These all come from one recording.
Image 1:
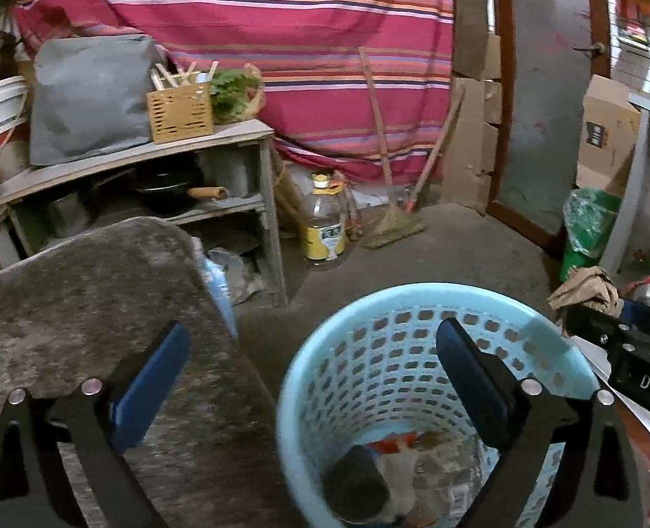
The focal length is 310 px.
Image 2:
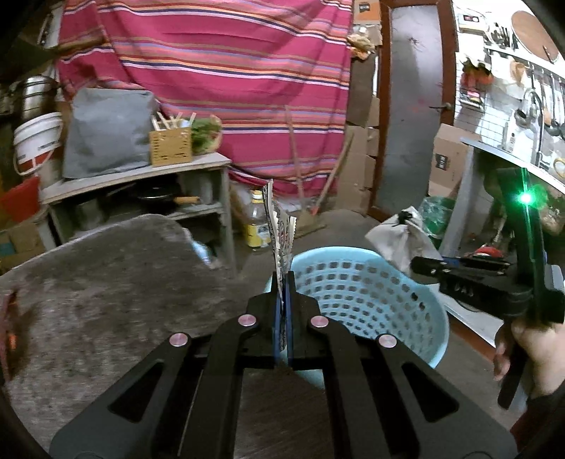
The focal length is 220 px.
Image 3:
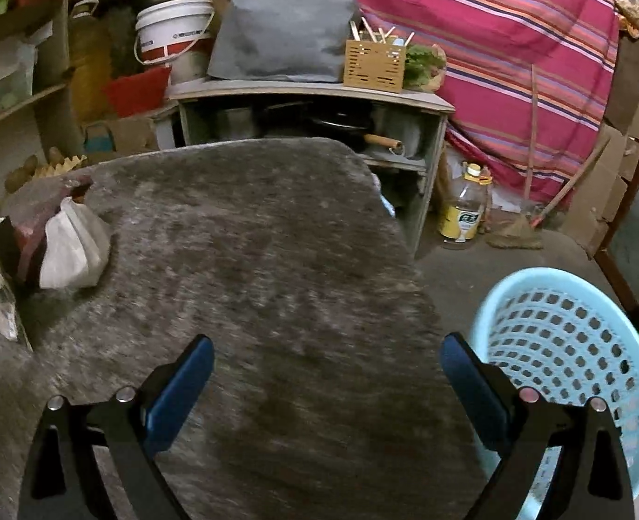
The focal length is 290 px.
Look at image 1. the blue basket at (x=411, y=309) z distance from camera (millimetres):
276
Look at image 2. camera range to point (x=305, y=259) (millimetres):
333
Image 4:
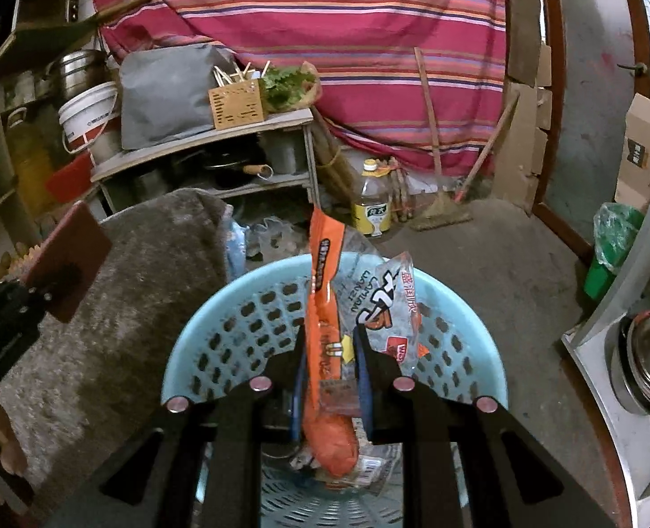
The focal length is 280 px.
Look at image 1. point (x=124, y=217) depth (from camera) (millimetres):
749
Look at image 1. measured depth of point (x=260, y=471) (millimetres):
146
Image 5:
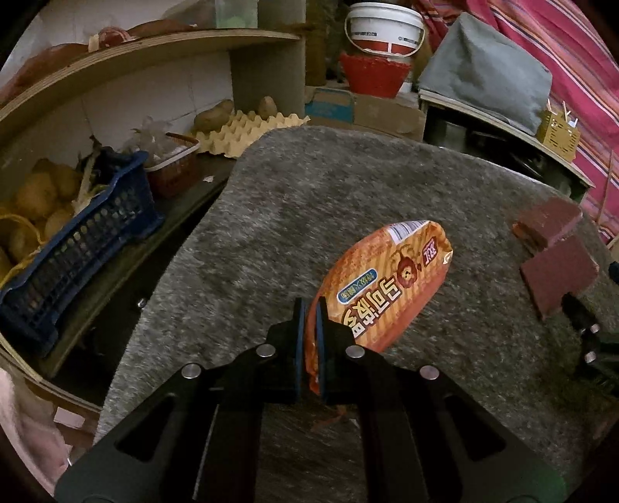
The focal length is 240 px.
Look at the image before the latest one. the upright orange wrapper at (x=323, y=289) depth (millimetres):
115
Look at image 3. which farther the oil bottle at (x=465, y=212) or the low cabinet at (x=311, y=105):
oil bottle
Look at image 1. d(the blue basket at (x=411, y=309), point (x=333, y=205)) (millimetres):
824
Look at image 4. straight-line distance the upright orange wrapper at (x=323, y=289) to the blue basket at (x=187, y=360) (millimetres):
148
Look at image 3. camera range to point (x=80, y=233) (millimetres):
190
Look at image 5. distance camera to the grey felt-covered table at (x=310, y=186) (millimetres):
245
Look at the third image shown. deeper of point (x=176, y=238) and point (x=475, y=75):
point (x=475, y=75)
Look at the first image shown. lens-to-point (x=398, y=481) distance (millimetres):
259
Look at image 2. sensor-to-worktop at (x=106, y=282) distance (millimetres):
245
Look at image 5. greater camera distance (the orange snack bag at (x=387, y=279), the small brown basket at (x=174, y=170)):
small brown basket
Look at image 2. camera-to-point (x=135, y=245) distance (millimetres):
332
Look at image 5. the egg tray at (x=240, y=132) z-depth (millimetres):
554
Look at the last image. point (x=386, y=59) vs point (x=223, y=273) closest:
point (x=223, y=273)
